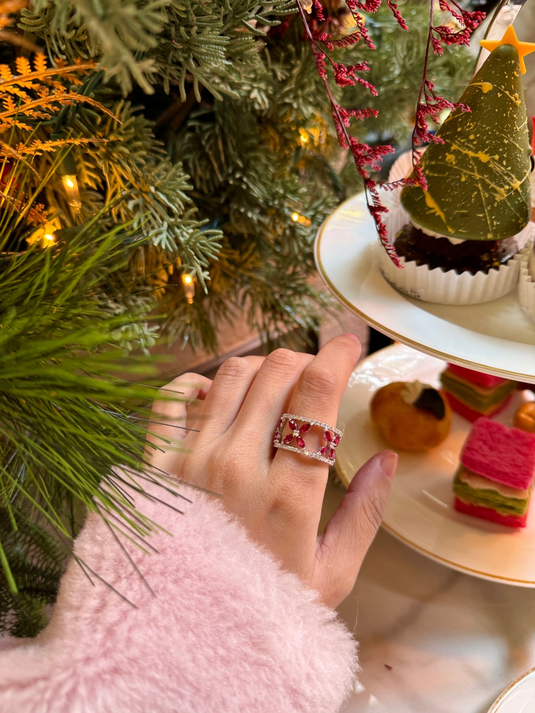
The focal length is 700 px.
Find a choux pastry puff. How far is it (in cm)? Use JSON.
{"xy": [411, 415], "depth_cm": 34.0}
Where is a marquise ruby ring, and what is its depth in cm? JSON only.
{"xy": [300, 434], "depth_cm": 23.1}
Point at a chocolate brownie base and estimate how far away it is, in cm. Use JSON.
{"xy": [454, 253], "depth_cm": 26.0}
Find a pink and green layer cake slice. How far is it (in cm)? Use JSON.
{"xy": [475, 391], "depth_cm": 35.9}
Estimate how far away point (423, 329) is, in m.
0.249
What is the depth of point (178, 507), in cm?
21.2
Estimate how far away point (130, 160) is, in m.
0.264
